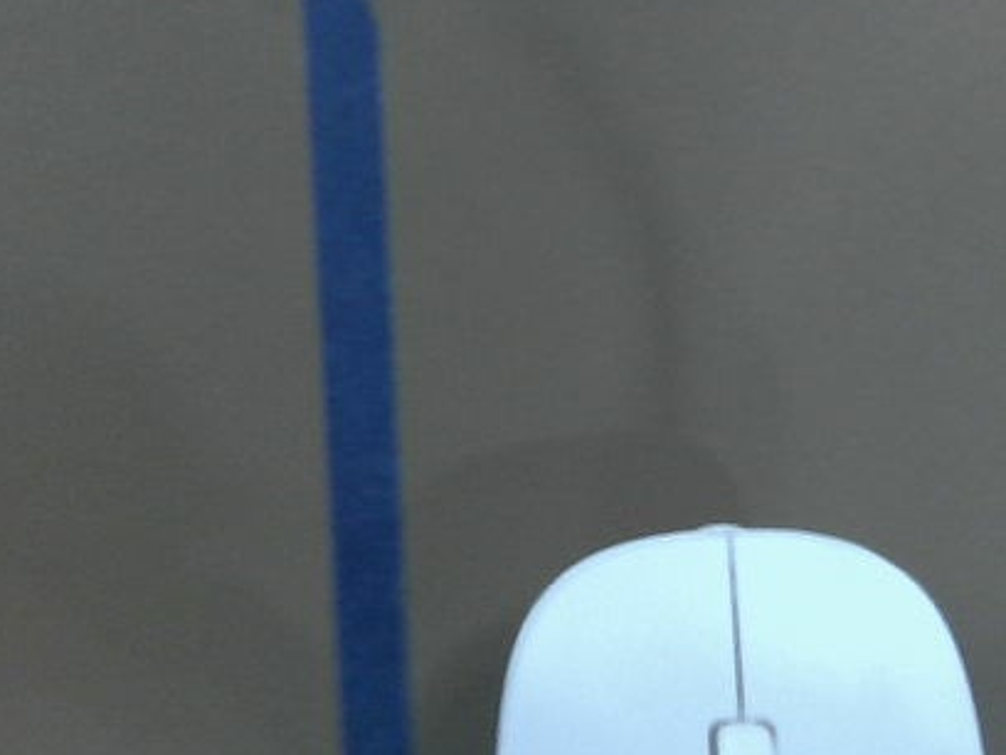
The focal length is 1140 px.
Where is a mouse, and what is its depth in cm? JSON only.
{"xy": [743, 736], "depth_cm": 12.1}
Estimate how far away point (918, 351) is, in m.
0.170
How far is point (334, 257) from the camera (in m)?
0.162
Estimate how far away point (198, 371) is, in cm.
16.2
